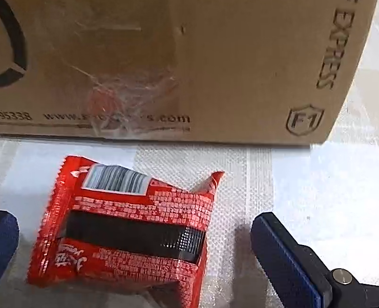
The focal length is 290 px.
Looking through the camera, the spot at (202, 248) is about 115 millimeters away.
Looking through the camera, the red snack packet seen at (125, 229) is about 114 millimeters away.
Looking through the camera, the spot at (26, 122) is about 140 millimeters away.
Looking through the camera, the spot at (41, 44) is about 99 millimeters away.
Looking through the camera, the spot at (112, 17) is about 90 millimeters away.
